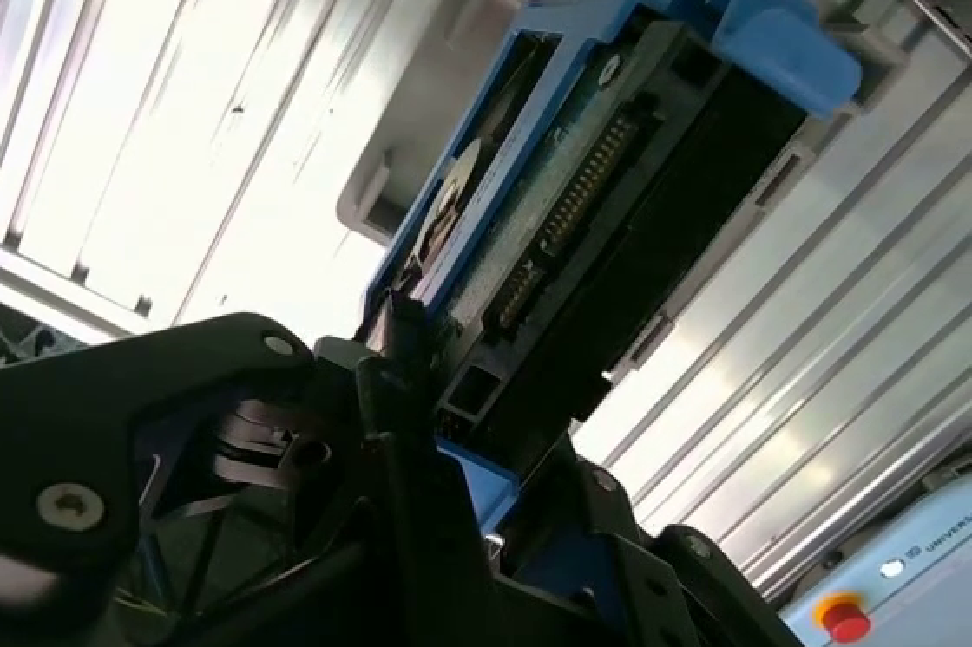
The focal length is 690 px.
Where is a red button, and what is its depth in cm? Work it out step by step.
Location: (846, 621)
Edges: (831, 605), (859, 638)
Apparent size = √((859 - 831)² + (638 - 605)²) = 43 px
True size ≈ 3.0 cm
Distance from the camera = focal length · true size / apparent size = 690 · 3.0 / 43 = 48.1 cm
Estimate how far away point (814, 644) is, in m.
0.522
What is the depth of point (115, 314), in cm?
41.7
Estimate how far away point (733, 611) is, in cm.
11.2
